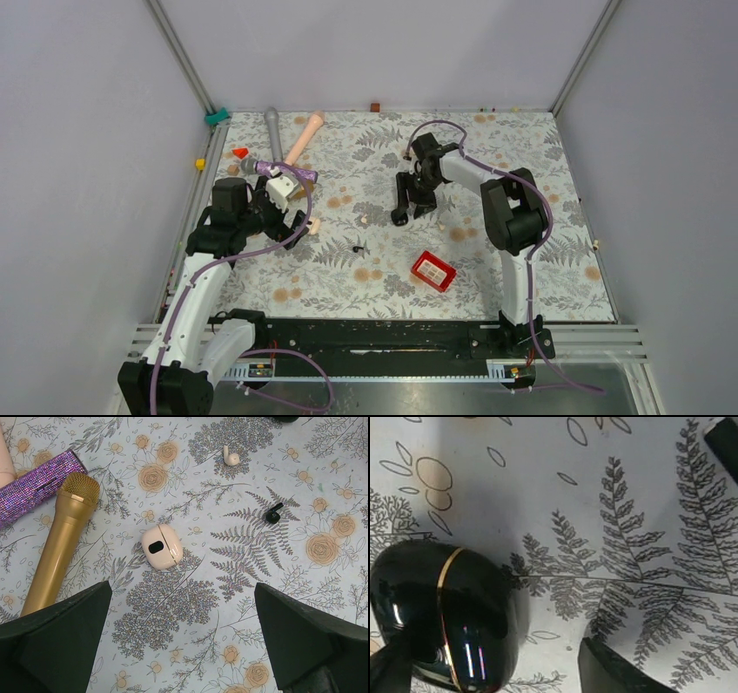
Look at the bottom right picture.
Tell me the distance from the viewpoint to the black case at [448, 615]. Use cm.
About 13.0 centimetres from the camera.
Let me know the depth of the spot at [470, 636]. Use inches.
5.2 inches, roughly.
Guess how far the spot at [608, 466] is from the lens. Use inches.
4.5 inches.
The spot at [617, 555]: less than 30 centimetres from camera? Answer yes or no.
yes
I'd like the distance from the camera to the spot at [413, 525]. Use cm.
It's 14.6 centimetres away.
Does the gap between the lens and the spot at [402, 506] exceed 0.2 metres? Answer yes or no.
no
